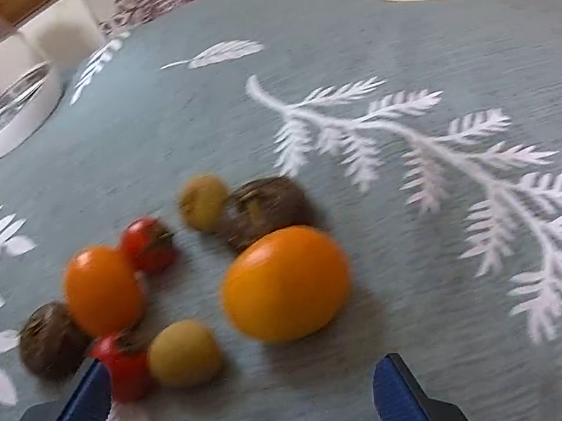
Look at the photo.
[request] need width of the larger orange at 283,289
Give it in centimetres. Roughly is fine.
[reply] 4 centimetres
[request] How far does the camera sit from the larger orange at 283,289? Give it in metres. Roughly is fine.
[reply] 0.14 metres
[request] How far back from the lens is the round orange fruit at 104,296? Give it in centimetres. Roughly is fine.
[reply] 18 centimetres
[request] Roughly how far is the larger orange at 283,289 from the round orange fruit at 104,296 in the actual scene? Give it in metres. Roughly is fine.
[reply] 0.08 metres
